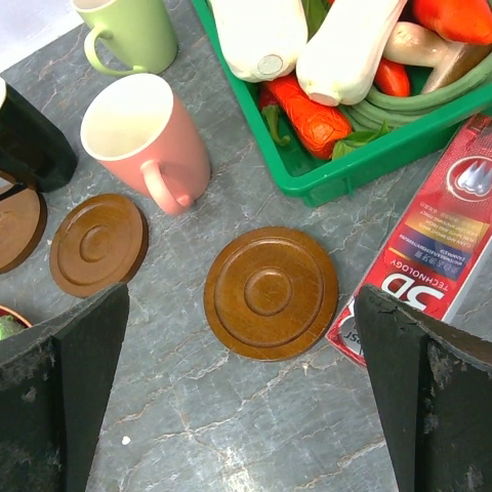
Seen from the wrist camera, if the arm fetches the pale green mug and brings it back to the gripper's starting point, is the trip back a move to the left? No.
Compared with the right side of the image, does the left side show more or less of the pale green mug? More.
